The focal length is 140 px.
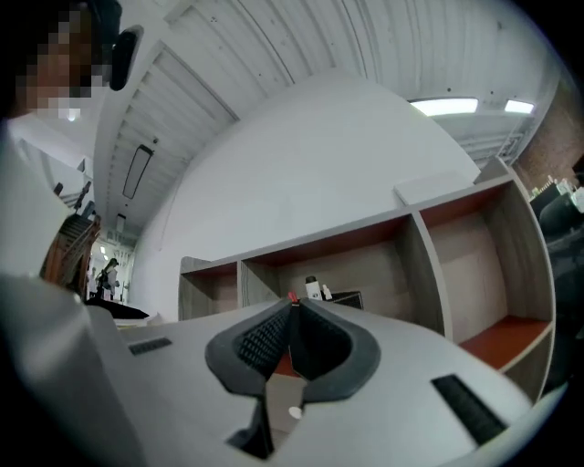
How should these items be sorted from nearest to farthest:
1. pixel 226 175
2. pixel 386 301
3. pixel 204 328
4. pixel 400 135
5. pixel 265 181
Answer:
pixel 204 328
pixel 386 301
pixel 400 135
pixel 265 181
pixel 226 175

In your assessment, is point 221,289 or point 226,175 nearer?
point 221,289

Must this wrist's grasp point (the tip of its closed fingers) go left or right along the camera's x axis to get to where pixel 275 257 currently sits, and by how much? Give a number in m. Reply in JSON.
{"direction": "left", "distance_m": 0.034}

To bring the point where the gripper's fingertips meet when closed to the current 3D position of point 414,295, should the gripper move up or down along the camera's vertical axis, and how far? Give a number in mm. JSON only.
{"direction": "down", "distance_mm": 65}

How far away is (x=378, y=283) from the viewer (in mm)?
254

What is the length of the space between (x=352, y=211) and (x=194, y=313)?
58.7 centimetres

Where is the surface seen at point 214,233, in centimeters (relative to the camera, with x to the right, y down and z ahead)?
(-36.6, 0.8, 57.3)

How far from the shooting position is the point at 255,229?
461 millimetres

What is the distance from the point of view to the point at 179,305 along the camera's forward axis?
33.0 cm

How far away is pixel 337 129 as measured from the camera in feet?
1.497

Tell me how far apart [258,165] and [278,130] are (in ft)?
0.829

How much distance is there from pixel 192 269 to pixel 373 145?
2.192 feet

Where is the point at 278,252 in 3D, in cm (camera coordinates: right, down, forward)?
(-3.0, 3.7, 24.2)

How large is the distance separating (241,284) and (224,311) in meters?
0.286

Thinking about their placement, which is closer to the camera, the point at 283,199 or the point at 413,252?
the point at 413,252

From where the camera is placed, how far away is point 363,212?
0.317m

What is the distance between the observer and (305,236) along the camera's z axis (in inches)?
8.55

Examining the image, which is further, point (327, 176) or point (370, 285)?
point (327, 176)

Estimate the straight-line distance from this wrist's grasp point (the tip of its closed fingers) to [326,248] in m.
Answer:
0.170

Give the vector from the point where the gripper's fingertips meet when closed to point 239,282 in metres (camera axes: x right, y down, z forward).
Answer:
(-0.100, 0.045, 0.137)

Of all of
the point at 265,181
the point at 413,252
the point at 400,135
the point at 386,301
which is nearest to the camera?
the point at 413,252

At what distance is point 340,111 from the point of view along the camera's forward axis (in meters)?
0.491

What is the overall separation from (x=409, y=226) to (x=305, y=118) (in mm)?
717

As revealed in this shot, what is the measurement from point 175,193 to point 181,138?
71.5 cm

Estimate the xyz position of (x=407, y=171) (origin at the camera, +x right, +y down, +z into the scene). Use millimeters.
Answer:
(298, -159, 291)

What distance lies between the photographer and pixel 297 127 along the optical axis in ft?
1.900

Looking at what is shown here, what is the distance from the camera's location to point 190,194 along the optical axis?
94.7cm
